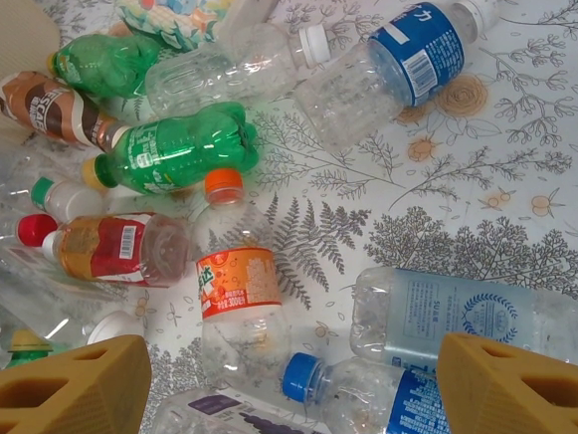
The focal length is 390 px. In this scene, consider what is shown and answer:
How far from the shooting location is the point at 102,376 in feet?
0.240

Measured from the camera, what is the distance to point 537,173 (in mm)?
279

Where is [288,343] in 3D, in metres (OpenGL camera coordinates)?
(-0.001, -0.089, -0.277)

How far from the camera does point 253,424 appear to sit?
0.251 metres

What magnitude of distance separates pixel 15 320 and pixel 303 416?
248 mm

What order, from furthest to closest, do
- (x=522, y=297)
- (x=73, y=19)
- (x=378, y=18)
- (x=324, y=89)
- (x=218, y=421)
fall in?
1. (x=73, y=19)
2. (x=378, y=18)
3. (x=324, y=89)
4. (x=218, y=421)
5. (x=522, y=297)

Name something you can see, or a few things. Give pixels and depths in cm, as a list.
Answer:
- blue-capped bottle [370, 396]: 22.6 cm
- orange-labelled bottle [237, 282]: 26.5 cm

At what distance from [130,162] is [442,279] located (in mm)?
252

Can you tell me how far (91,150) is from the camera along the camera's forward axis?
41.9 centimetres

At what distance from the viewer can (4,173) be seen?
1.258 ft

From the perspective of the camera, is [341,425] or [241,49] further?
[241,49]

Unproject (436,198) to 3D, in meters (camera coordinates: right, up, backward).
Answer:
(0.112, 0.014, -0.296)

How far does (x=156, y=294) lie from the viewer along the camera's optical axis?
1.137 ft

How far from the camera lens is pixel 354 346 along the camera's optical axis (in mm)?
240

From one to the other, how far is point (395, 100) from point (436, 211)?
3.47 inches

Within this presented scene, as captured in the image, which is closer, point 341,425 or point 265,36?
point 341,425

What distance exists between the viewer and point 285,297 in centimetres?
31.1

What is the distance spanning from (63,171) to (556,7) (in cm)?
46.3
